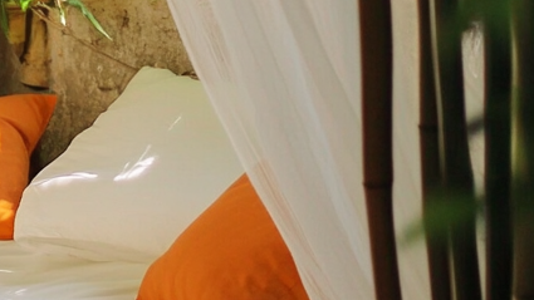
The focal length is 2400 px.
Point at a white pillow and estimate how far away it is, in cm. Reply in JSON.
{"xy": [133, 173], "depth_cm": 415.4}
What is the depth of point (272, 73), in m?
2.78
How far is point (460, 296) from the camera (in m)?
2.35
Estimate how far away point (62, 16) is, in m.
4.65
